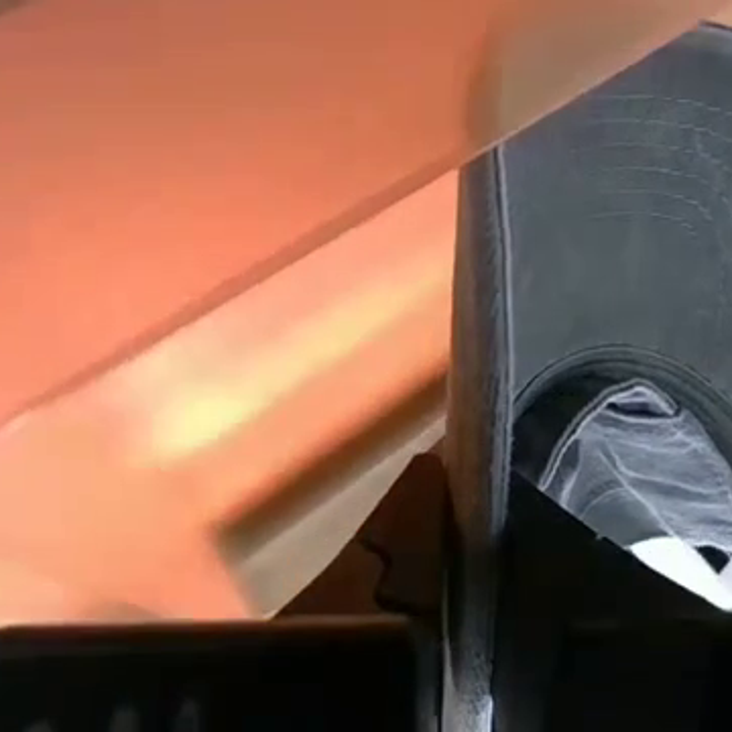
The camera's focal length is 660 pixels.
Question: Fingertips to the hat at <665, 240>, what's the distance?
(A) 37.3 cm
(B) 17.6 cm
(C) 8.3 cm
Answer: (C) 8.3 cm

